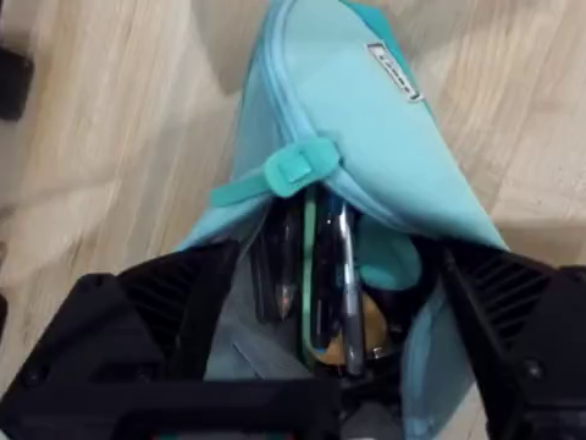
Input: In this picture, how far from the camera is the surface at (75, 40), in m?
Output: 0.317
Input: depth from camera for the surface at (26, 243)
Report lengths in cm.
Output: 33.8
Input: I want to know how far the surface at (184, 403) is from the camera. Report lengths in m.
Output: 0.118
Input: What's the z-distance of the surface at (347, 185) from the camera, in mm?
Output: 188
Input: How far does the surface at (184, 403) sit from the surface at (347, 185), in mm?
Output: 107
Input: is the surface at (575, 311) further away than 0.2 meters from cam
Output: no
